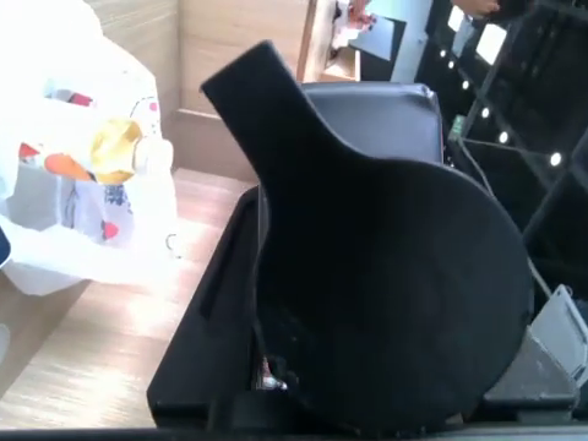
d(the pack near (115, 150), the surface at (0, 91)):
10.4 centimeters.
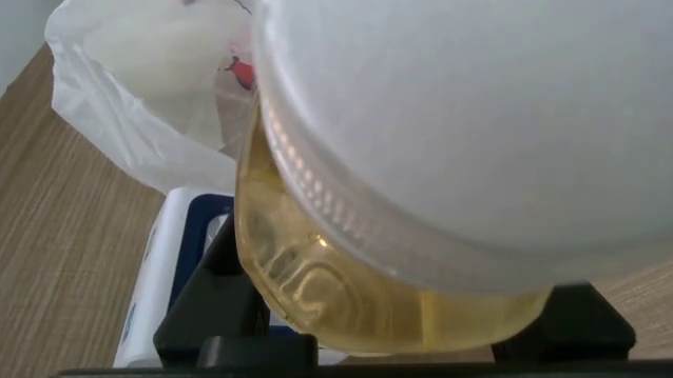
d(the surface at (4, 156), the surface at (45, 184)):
3.8 centimeters.
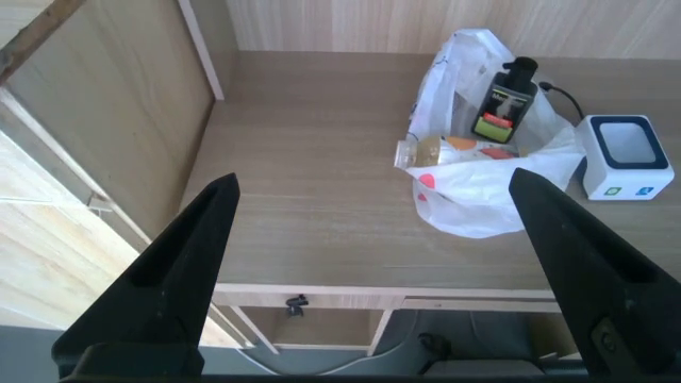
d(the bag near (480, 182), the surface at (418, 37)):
33.1 centimeters.
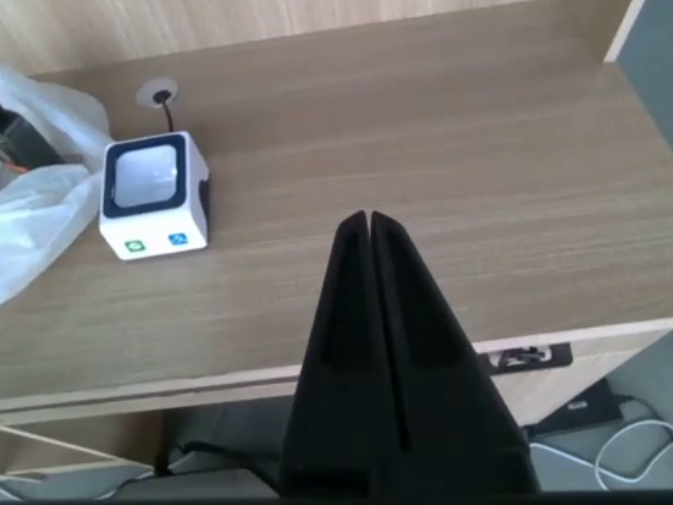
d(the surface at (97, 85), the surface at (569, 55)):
61.1 centimeters.
